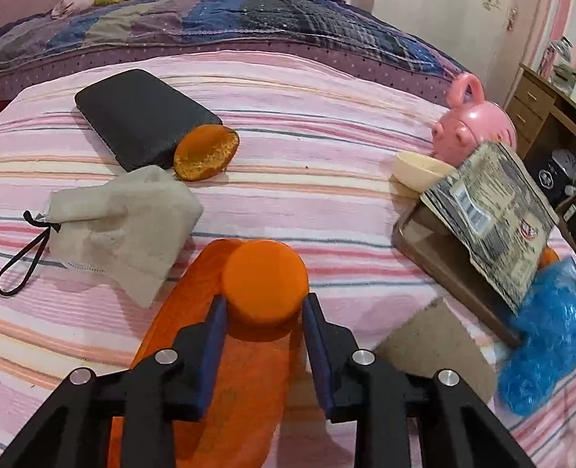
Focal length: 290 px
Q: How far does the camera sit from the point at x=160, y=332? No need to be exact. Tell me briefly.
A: Close to 107 mm.
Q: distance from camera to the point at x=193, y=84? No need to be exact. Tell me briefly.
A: Estimated at 246 mm.
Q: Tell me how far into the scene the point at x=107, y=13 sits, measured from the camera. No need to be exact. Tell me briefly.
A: 625 mm, roughly.
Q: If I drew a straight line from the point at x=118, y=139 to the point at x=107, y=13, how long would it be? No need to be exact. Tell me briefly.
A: About 960 mm, straight-line.
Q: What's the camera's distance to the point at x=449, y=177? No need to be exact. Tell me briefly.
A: Somewhere near 166 mm.
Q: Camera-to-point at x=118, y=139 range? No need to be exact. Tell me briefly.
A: 172 mm, roughly.
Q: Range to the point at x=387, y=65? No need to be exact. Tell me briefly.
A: Somewhere near 665 mm.
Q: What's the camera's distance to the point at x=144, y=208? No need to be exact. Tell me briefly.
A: Somewhere near 129 mm.
